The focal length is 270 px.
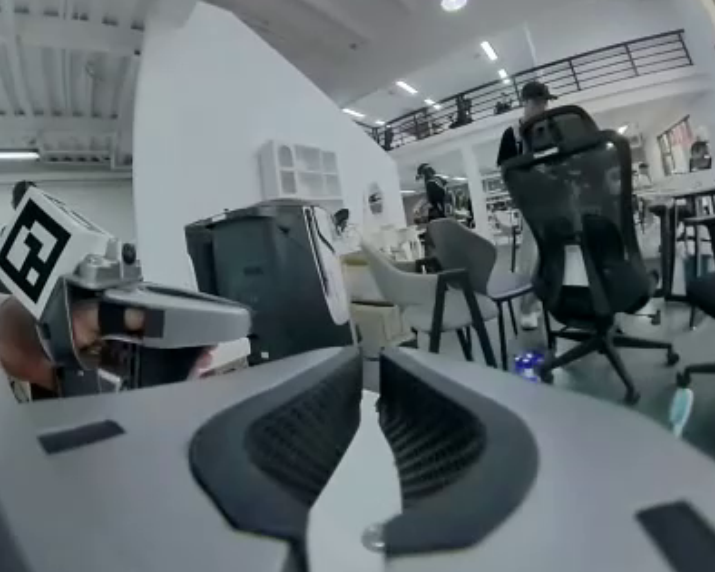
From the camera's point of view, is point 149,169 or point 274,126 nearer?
point 149,169

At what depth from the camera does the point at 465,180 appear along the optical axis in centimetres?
553.8

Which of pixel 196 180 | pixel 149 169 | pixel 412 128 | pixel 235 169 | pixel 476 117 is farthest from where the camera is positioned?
pixel 412 128

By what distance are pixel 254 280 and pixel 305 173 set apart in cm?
186.5

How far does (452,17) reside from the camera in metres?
3.751

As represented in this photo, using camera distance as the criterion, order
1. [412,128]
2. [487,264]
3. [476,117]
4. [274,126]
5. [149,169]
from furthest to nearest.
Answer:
[412,128] > [476,117] > [274,126] > [149,169] > [487,264]

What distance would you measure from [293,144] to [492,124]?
4.328 meters

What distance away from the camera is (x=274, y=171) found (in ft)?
8.348

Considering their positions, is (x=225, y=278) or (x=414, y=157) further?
(x=414, y=157)

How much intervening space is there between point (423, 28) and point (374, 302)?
6.263 meters

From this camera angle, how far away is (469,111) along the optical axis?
16.396ft

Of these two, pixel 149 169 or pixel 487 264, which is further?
pixel 149 169

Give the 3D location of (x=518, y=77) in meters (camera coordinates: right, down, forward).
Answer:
(3.303, -4.055, 3.944)

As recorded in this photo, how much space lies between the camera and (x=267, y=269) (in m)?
1.389

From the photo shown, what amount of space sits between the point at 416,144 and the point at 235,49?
180.27 inches

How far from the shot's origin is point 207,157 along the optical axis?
2159mm

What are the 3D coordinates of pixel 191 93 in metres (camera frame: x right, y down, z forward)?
(-1.596, -1.682, 1.913)

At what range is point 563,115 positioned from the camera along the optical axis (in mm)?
675

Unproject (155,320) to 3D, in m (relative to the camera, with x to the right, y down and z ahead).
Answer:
(-0.135, 0.029, 0.166)

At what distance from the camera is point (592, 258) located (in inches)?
31.52

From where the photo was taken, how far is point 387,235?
3.793m

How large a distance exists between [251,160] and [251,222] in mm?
1580

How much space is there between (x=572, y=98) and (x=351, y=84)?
5037 mm
